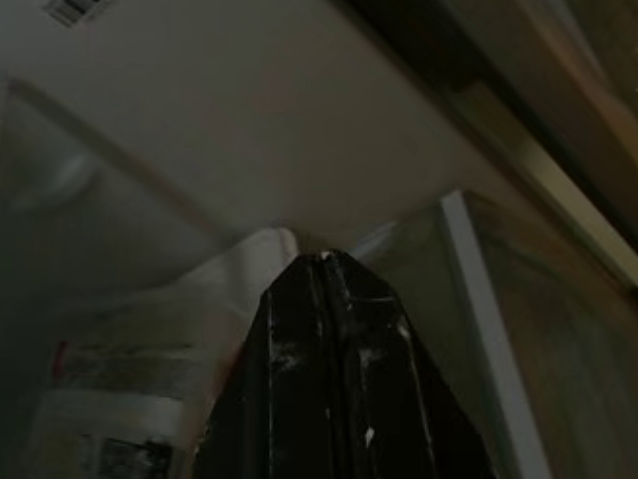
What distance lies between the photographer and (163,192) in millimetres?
420

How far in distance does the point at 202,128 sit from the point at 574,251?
0.939 ft

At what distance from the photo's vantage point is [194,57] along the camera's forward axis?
0.352 m

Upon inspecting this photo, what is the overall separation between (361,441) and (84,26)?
0.295 metres

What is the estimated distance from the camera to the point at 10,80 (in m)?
0.343

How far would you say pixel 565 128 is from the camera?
40.8 cm

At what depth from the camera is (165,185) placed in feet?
1.368

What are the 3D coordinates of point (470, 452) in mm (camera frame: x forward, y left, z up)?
(73, -14, -19)

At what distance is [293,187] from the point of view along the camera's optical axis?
435 mm

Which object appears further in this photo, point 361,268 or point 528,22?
point 528,22

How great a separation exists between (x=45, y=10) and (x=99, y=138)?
0.081 metres

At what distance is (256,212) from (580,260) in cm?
24.1

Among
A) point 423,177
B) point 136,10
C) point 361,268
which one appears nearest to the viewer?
point 361,268

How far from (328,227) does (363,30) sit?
0.455 feet

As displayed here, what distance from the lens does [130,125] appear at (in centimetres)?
37.9

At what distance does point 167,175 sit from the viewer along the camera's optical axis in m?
0.411

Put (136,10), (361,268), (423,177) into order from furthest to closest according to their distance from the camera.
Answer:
(423,177)
(136,10)
(361,268)

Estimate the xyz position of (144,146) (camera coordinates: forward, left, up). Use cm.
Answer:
(39.2, 9.0, 4.8)

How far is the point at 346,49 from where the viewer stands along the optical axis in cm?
36.9

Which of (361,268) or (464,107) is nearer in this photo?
(361,268)

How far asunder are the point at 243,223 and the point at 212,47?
0.129 meters

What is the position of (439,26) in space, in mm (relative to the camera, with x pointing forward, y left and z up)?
(372, -58, 103)
